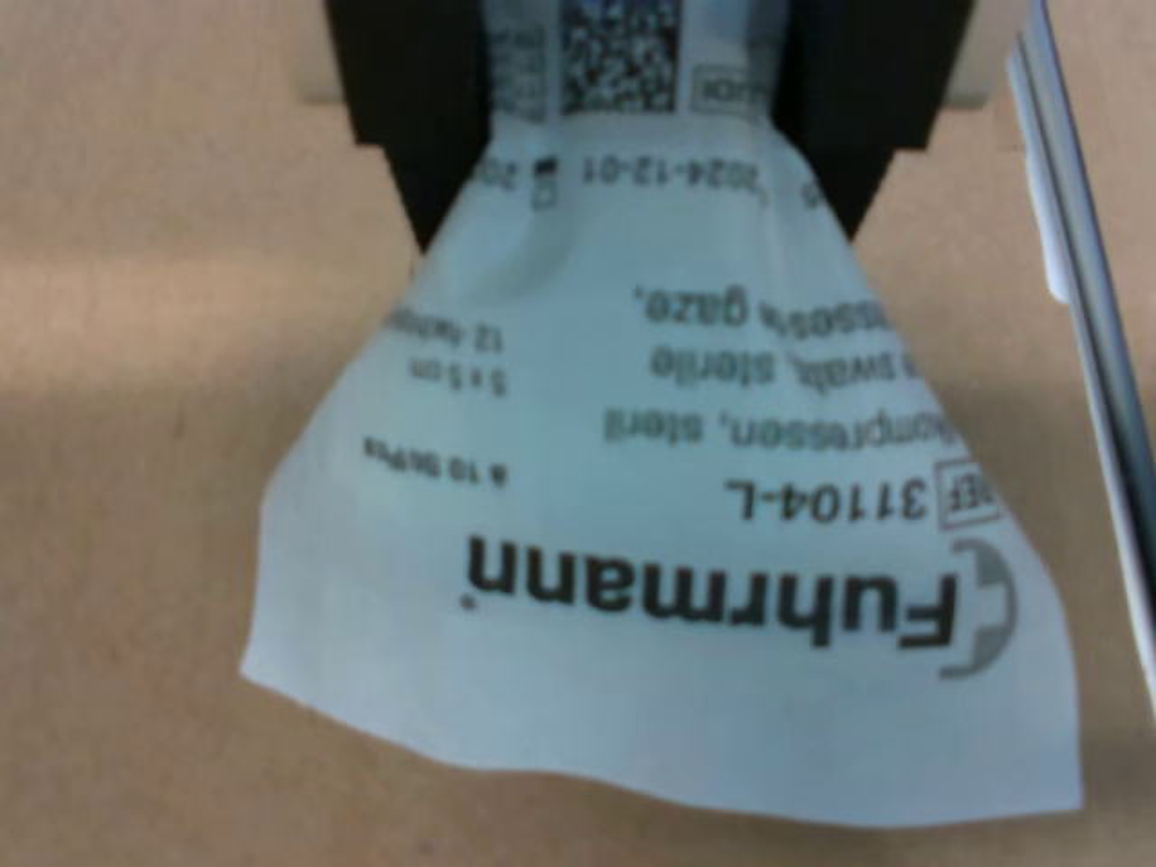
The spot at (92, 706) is 0 in above the work surface.
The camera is 4 in above the work surface.
